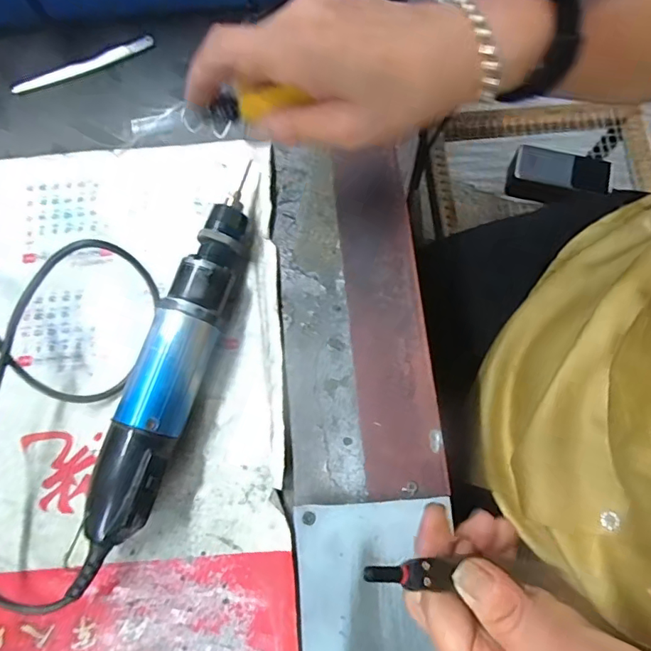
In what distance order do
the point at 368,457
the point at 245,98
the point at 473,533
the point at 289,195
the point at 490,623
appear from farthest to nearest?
the point at 289,195
the point at 368,457
the point at 245,98
the point at 473,533
the point at 490,623

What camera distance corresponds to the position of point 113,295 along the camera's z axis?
13.54 inches

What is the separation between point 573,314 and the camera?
364 mm

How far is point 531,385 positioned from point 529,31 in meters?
0.235

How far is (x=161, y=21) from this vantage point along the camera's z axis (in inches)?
15.71

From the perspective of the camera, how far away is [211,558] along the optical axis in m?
0.300

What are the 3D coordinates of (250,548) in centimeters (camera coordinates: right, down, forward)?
(-4.5, 13.5, 29.9)

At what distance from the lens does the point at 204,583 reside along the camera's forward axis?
29.6cm

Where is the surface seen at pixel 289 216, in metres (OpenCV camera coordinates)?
(-0.024, -0.074, 0.354)

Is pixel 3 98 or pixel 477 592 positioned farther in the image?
pixel 3 98

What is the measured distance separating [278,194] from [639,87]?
0.233 meters

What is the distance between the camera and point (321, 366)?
327 millimetres

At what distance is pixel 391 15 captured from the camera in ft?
0.810

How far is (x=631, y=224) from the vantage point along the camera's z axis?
1.270ft

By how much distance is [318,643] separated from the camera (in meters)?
0.280

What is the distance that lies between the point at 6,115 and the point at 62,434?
240 mm

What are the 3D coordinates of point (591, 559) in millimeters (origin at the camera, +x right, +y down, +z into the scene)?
(173, 153, 313)

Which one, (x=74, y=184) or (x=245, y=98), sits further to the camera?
(x=74, y=184)

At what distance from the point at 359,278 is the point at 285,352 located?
0.070 meters

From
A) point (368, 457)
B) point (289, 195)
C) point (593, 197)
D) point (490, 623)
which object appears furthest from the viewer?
point (593, 197)

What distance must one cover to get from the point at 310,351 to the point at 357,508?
103 millimetres

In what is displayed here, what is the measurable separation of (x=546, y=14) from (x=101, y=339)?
0.312 meters

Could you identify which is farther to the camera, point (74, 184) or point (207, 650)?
point (74, 184)
